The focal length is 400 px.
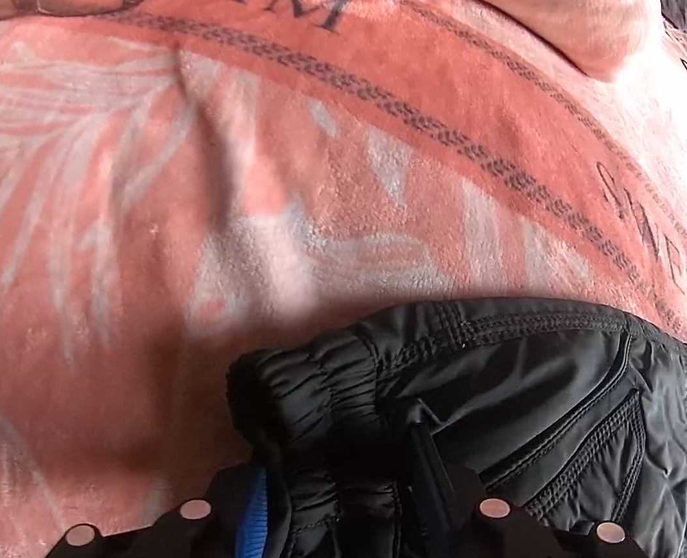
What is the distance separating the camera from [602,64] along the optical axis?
248 millimetres

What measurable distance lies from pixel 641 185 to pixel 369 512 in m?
0.296

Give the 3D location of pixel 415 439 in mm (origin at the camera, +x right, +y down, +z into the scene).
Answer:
(19, 41, 96)

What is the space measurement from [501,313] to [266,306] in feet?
0.261

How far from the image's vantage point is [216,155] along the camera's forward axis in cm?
13.6

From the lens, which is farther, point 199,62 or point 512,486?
point 199,62

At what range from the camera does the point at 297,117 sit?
0.151 m

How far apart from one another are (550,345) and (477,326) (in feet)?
0.101

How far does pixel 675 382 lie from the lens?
0.510ft

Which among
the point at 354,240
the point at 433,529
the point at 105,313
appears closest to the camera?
the point at 433,529

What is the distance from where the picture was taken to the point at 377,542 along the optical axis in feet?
0.295

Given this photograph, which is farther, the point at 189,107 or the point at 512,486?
the point at 189,107

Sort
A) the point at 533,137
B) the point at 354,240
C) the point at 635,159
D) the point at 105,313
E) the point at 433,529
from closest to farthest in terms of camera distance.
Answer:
the point at 433,529
the point at 105,313
the point at 354,240
the point at 533,137
the point at 635,159

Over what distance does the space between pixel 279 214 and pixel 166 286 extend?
4.5 centimetres

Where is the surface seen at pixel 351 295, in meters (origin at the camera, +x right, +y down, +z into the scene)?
(0.003, 0.005, 0.132)

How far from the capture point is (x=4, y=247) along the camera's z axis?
10.2 centimetres

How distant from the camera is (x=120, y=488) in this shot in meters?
0.091

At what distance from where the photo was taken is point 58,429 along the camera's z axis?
91 mm

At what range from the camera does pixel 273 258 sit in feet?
0.423

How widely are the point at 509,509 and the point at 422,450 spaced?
0.095ft

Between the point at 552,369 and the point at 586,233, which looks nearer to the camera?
the point at 552,369

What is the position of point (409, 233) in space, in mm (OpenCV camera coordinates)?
(24, -17, 147)

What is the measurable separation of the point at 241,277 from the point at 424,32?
183 millimetres
